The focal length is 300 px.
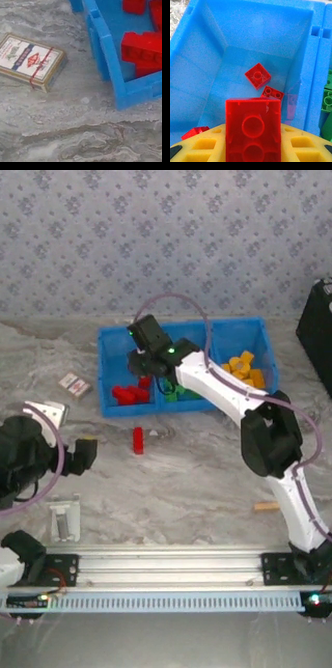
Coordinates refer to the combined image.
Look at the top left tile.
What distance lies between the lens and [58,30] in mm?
465

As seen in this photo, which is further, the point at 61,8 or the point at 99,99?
the point at 61,8

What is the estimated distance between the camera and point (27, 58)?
418 mm

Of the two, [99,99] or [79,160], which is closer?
[79,160]

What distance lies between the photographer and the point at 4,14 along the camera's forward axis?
49.8 centimetres

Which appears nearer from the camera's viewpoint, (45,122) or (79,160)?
(79,160)

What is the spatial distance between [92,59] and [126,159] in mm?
153

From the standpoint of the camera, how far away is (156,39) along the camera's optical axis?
1.147 ft

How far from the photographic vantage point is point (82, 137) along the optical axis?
1.186 ft

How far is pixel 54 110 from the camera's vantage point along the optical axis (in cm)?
38.8

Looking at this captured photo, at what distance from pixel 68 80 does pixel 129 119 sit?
0.10 metres

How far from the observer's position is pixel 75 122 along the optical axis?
0.37 meters

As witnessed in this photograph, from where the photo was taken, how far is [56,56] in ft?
1.35

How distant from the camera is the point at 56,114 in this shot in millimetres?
384

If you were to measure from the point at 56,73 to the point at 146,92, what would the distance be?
0.13 meters

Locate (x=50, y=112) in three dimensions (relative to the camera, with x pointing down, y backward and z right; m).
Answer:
(0.039, -0.388, -0.036)

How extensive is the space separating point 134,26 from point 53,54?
0.12 meters

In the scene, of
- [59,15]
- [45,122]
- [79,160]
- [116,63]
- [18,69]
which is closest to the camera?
[116,63]

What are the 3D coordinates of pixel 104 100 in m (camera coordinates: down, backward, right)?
(0.025, -0.386, 0.030)

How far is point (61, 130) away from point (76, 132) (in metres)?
0.02

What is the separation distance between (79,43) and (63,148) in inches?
6.32

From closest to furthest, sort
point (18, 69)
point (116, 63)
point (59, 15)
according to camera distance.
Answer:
point (116, 63) → point (18, 69) → point (59, 15)

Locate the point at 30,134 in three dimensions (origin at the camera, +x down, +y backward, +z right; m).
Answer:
(0.065, -0.374, -0.059)
